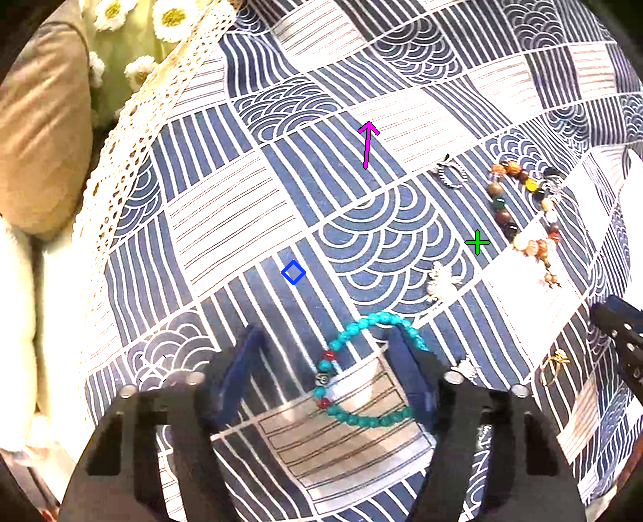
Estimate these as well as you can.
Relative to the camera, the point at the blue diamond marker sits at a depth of 5.1in.
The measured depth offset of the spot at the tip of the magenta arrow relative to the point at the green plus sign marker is 1.1in.
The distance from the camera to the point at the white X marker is 4.7in.
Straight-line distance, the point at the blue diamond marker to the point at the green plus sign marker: 4.4in.
